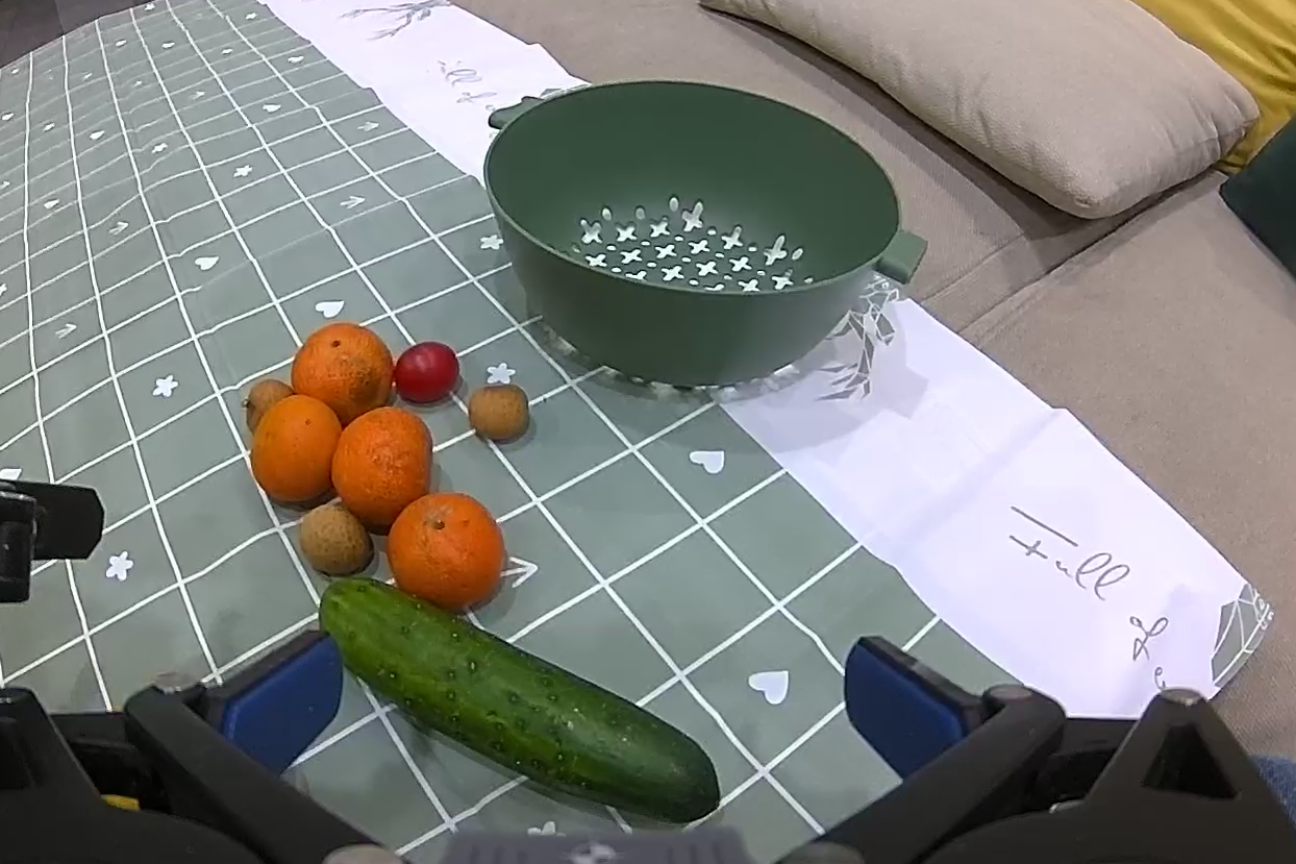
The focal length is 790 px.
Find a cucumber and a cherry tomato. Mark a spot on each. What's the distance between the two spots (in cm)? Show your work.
Cucumber: at (515, 702), depth ≈ 23.3 cm
Cherry tomato: at (426, 371), depth ≈ 34.3 cm
Offset in the image plane ≈ 12.4 cm
Depth offset = 34.3 - 23.3 = 11.0 cm
Distance = √(offset in the image plane² + depth offset²) = √(12.4² + 11.0²) = 16.6 cm
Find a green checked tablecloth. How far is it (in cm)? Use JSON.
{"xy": [88, 223], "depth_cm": 45.9}
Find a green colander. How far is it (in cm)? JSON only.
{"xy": [692, 228], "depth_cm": 44.5}
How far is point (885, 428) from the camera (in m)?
0.35
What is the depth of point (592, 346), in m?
0.34
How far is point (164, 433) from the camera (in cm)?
34.0
